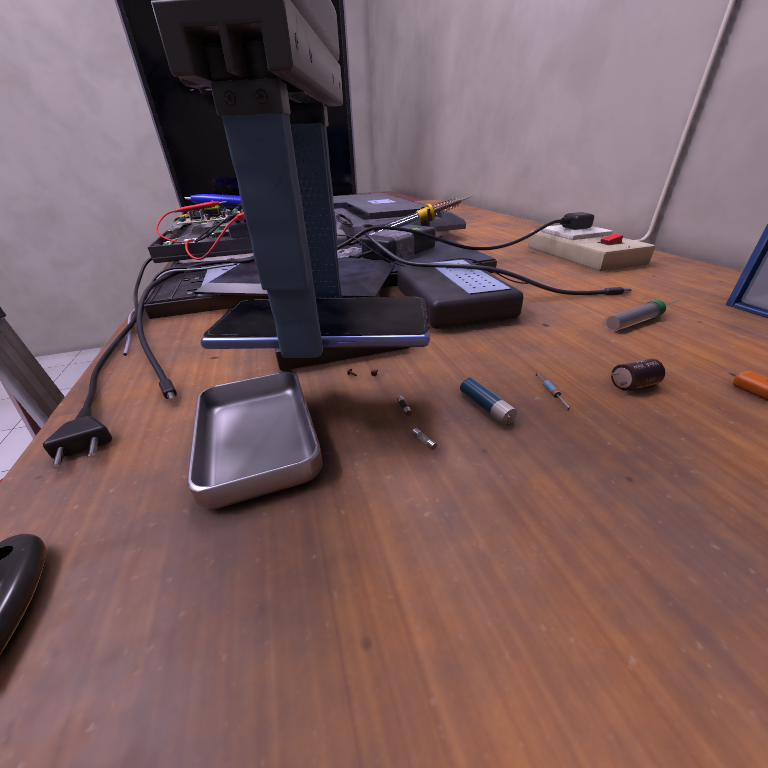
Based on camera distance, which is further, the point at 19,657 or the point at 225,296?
the point at 225,296

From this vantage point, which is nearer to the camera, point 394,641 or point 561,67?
point 394,641

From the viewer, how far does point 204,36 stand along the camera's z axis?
5.31 inches

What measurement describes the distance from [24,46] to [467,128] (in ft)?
6.20

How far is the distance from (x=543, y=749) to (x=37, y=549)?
0.770 feet

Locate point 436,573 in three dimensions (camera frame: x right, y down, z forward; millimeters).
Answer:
(25, 90, 169)

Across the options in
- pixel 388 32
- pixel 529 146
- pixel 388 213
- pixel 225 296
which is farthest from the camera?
pixel 388 32

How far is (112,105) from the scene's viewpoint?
164.1cm

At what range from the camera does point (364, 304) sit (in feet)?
0.87

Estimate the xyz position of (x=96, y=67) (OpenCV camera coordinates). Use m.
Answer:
(-1.269, -1.396, 1.566)

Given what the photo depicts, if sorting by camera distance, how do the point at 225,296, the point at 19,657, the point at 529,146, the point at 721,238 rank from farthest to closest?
1. the point at 529,146
2. the point at 721,238
3. the point at 225,296
4. the point at 19,657

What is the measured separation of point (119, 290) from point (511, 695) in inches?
100.19

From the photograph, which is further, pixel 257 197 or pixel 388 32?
pixel 388 32

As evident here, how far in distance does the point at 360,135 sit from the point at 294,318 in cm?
224.8

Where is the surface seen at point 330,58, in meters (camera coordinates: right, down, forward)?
(-0.029, -0.179, 0.195)

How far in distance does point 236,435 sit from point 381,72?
2134 mm

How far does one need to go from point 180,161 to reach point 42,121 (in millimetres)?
1164

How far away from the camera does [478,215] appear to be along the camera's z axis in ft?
3.37

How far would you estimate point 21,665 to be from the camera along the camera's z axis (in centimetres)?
14.4

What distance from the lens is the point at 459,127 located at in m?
1.18

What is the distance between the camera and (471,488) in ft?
0.69

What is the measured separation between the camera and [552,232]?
0.63 metres

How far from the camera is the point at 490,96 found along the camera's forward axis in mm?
1004
